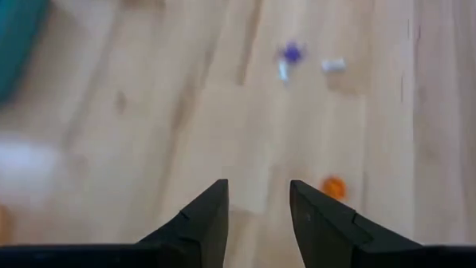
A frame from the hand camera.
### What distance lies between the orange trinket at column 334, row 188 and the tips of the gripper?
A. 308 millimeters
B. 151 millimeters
B. 151 millimeters

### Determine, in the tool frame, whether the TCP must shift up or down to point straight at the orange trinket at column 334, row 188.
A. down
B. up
A. down

